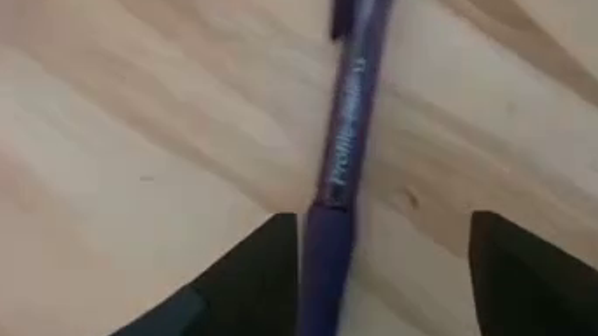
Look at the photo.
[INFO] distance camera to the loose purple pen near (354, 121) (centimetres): 12
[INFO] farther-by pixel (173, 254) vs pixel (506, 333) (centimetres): 5
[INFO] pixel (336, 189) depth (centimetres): 12
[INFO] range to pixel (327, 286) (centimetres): 12
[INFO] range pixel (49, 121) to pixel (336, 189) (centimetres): 7
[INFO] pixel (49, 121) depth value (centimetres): 13
